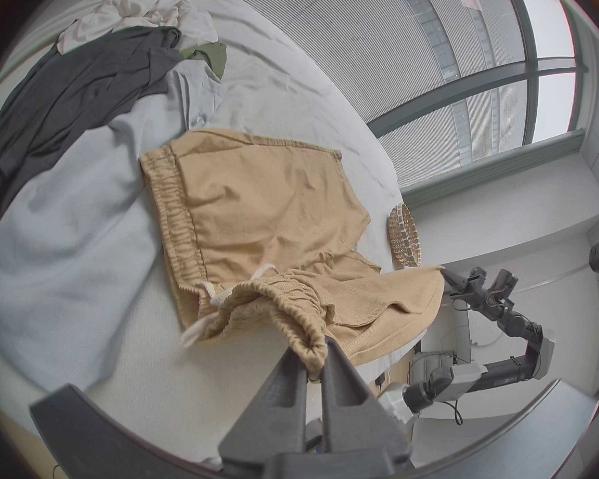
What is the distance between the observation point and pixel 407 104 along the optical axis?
1025mm

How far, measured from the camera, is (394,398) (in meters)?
0.347

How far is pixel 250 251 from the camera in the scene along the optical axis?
0.632ft

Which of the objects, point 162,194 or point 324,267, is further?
point 324,267

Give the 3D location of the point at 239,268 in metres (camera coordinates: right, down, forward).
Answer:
(-0.064, 0.030, 0.181)

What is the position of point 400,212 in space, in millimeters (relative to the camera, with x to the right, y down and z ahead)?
(376, -103, 597)

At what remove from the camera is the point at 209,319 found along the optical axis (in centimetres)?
13.0

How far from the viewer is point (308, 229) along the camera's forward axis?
0.986 feet

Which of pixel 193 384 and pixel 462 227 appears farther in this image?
pixel 462 227

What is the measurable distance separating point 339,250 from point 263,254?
0.563 feet

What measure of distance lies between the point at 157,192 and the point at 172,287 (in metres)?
0.085

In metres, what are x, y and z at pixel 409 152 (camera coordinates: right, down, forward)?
(0.984, -0.796, 1.335)

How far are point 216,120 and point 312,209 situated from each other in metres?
0.220

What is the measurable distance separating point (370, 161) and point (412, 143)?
3.061 ft

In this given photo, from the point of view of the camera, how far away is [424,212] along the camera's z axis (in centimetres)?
174.5

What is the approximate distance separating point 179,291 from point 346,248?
0.992ft

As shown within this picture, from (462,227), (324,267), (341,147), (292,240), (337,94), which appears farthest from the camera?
(462,227)

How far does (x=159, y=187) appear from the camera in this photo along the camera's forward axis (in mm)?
125

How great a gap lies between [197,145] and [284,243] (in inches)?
6.38

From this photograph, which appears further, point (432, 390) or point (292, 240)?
point (432, 390)

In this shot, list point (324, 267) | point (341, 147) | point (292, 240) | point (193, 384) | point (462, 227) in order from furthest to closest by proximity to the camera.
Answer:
point (462, 227), point (341, 147), point (324, 267), point (292, 240), point (193, 384)

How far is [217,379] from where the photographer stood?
141mm

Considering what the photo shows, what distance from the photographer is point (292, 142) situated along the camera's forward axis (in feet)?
1.107
